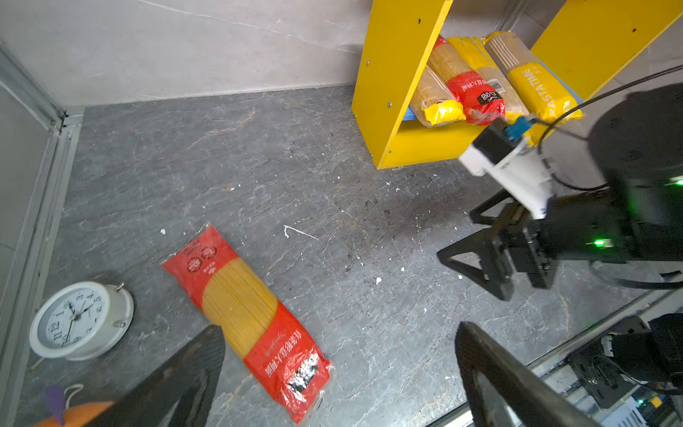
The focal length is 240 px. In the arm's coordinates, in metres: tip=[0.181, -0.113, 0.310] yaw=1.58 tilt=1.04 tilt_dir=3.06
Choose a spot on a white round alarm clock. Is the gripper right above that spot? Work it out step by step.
White round alarm clock: pixel (79, 319)
Where the gripper would land: (310, 359)
Offset right in the picture ≈ -0.293 m
Offset up in the picture ≈ 0.044 m
Picture right, in the arm's axes = (cos(yaw), sin(yaw)) = (cos(1.58), sin(1.58)) = (-0.009, 1.000)
Picture up, in the arm's axes = (-sin(yaw), cos(yaw)) = (-1.000, -0.009)
Move = offset right * picture right + offset up * picture up = -0.293 * (-0.009, 1.000) + 0.044 * (-1.000, -0.009) = (-0.041, -0.293) m
Goal = tip + move = (0.181, -0.113) + (-0.041, -0.293) = (0.140, -0.406) m
Distance to move = sqrt((-0.041)^2 + (-0.293)^2) = 0.296 m
Lined up (within 0.02 m)? 0.296 >= 0.02, so no
